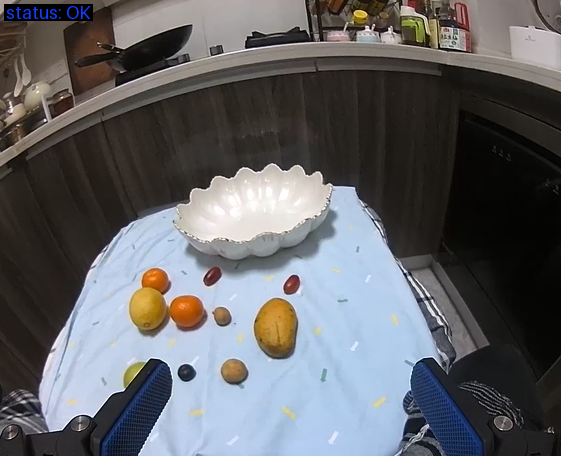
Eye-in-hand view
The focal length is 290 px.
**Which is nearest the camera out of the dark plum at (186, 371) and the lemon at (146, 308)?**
dark plum

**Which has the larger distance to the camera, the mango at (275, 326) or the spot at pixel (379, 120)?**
spot at pixel (379, 120)

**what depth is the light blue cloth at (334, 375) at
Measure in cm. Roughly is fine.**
27

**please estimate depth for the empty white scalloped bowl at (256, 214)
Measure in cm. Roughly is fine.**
59

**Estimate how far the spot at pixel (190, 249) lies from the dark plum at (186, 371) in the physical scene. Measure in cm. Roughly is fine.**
27

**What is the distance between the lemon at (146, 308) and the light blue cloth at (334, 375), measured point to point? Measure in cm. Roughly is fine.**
25

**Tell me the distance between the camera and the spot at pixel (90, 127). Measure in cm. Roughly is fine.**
68

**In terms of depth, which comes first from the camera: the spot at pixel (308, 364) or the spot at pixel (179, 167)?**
spot at pixel (308, 364)

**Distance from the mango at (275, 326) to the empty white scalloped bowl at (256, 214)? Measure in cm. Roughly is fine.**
31

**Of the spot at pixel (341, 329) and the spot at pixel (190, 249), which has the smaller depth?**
spot at pixel (341, 329)

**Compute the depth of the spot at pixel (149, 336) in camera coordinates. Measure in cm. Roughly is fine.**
35

